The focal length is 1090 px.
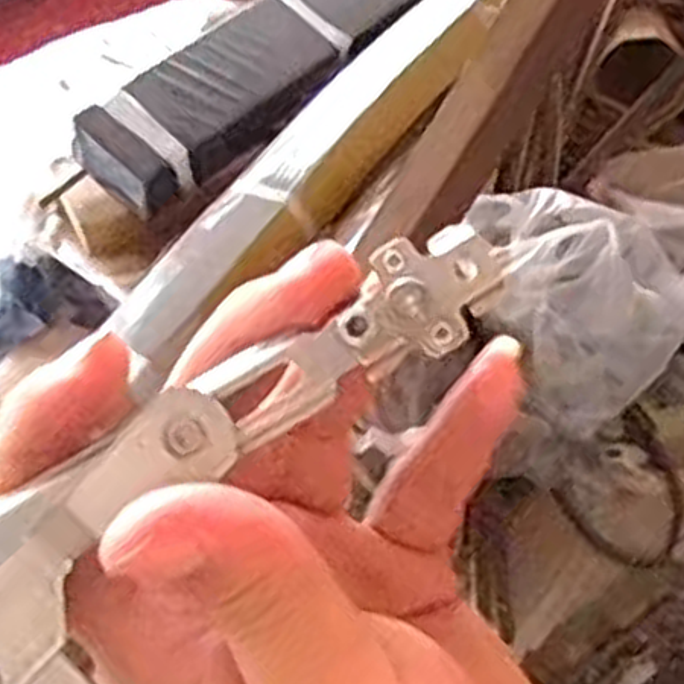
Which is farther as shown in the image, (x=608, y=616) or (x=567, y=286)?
(x=608, y=616)

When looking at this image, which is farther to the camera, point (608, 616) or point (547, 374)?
point (608, 616)

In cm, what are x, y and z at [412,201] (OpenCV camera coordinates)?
(3.6, -7.1, 54.3)

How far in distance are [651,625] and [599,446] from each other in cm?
24.4

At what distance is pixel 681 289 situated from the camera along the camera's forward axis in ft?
2.70

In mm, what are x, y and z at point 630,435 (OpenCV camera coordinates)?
(238, 77, 894)

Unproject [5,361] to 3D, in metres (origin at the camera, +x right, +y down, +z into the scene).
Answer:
(-0.360, 0.019, 1.199)

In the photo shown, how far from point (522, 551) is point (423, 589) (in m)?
0.58

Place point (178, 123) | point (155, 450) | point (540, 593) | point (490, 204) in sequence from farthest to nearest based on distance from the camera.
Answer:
point (178, 123) > point (490, 204) > point (540, 593) > point (155, 450)

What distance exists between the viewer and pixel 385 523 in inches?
10.66

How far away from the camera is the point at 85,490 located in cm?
22.0

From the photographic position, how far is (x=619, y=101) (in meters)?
1.16

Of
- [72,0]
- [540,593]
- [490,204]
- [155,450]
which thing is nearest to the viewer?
[155,450]

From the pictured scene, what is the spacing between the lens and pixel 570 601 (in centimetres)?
81.6

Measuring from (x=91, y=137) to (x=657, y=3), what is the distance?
2.062 ft

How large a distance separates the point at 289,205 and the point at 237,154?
0.538 feet

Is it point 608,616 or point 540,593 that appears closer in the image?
point 540,593

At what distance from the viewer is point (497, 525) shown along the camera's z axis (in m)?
0.83

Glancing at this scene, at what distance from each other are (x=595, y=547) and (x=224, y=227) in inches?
17.39

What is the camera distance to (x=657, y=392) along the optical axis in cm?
89.6

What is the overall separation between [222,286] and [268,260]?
0.159 ft

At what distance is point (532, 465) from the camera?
2.825 ft

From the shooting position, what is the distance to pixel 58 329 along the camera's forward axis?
1273 mm
